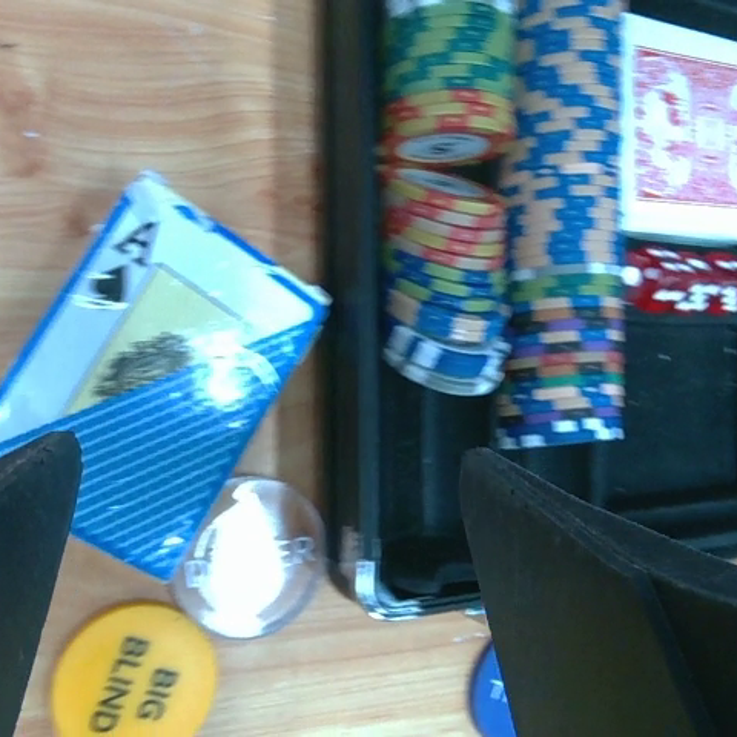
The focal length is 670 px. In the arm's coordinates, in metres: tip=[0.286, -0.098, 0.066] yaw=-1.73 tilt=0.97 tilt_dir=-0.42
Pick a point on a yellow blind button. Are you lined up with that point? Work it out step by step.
Yellow blind button: at (135, 676)
Going straight down, the gripper lands at: (223, 447)
Error right in the picture ≈ -0.019 m
Error up in the picture ≈ -0.069 m
Picture right, in the arm's axes = (cos(yaw), sin(yaw)) = (cos(-1.73), sin(-1.73)) = (-0.159, -0.987)
Picture up, in the arm's axes = (-sin(yaw), cos(yaw)) = (0.987, -0.159)
Move = error right * picture right + error up * picture up = -0.019 * (-0.159, -0.987) + (-0.069) * (0.987, -0.159) = (-0.065, 0.030) m
New position = tip + move = (0.286, -0.098) + (-0.065, 0.030) = (0.221, -0.068) m
Distance to move = sqrt((-0.065)^2 + 0.030^2) = 0.072 m
Lined up (within 0.02 m)? 0.072 >= 0.02, so no
